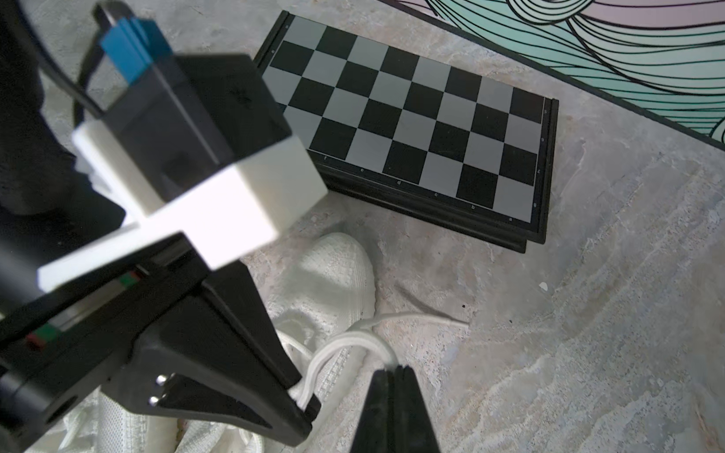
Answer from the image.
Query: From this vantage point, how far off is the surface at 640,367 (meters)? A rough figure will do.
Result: 0.26
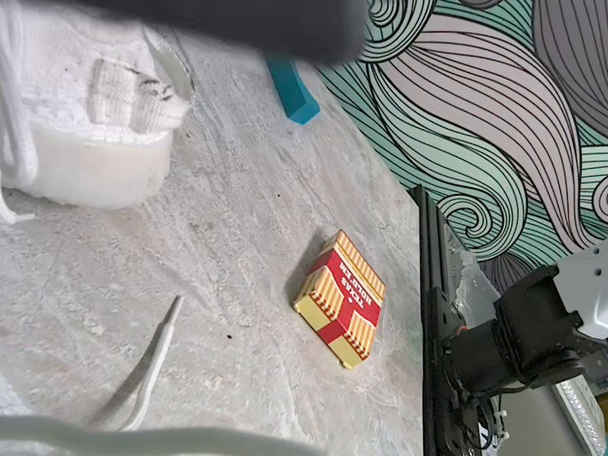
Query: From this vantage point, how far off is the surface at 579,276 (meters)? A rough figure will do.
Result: 0.36
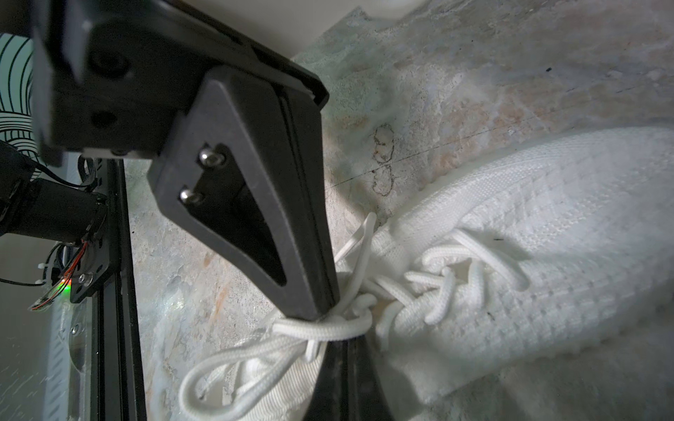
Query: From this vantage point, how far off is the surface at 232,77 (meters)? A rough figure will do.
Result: 0.07
